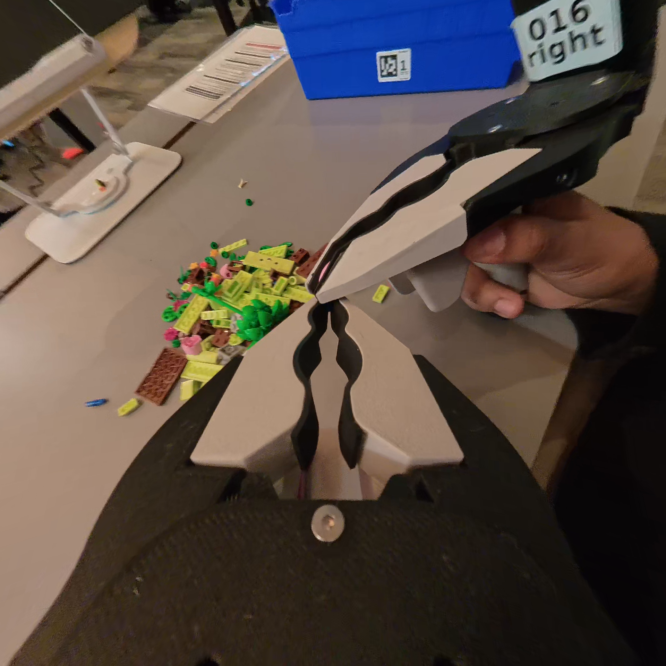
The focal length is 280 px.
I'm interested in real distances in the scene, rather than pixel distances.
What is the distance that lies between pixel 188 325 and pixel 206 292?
43mm

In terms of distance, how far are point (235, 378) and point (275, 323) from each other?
0.459 ft

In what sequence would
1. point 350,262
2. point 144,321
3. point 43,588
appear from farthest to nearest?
point 144,321, point 43,588, point 350,262

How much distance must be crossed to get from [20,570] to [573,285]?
415mm

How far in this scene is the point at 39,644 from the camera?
0.041 m

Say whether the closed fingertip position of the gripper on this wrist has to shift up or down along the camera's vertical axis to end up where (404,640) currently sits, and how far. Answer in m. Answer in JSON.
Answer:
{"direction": "down", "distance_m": 0.057}

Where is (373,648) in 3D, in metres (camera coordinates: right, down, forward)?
(0.005, 0.042, 0.038)

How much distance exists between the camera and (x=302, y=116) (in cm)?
39.7

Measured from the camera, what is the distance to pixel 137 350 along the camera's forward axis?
0.904 feet

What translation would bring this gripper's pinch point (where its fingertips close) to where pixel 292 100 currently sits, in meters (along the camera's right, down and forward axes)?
(-0.061, -0.336, 0.269)

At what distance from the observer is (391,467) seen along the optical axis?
0.219 ft

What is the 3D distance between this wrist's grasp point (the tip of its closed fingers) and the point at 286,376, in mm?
72

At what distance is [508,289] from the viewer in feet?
0.541

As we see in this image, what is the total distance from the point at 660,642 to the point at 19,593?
376 millimetres

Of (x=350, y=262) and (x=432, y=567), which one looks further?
(x=350, y=262)

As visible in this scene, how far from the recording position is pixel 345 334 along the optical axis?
108 millimetres

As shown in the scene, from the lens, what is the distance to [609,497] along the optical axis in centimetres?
15.4

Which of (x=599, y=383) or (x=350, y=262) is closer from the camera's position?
(x=350, y=262)

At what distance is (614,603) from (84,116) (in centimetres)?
263.8

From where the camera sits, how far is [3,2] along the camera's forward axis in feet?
0.811

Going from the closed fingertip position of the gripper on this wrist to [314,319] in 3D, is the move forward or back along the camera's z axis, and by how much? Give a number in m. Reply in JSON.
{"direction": "back", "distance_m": 0.029}

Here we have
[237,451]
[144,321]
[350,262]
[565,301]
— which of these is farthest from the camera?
[144,321]

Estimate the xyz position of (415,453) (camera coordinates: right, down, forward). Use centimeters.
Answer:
(1.9, 2.8, 6.6)

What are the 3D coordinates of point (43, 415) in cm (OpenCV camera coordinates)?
(-27.5, 7.8, 26.5)

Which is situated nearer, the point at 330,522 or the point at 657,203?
the point at 330,522

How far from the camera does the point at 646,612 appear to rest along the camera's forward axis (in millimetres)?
127

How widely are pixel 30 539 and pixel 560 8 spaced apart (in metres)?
0.453
